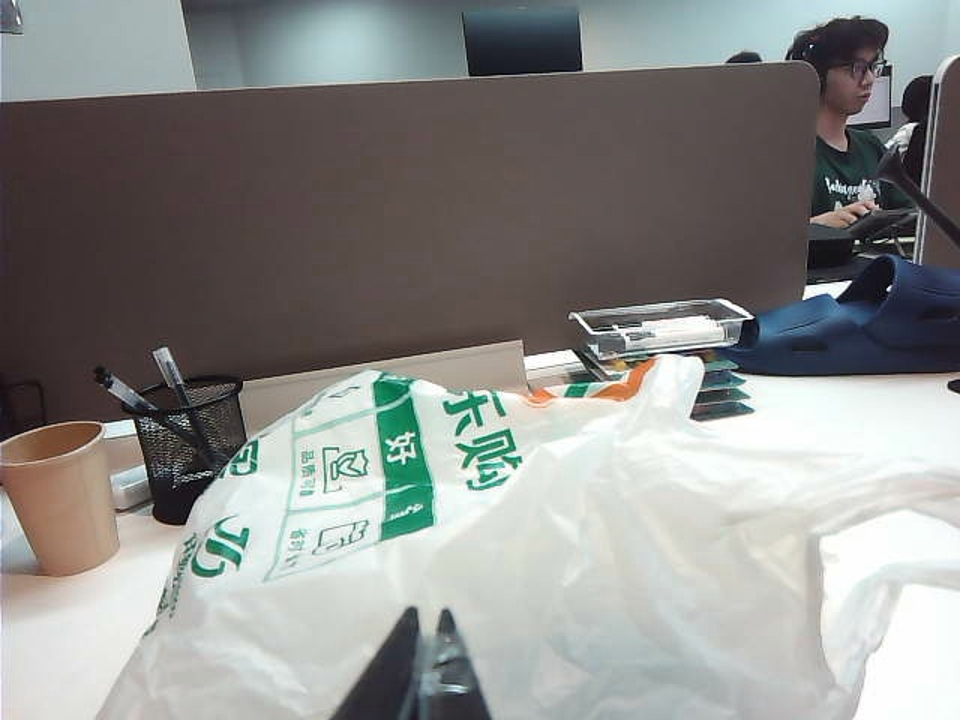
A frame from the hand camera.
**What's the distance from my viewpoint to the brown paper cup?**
45.9 cm.

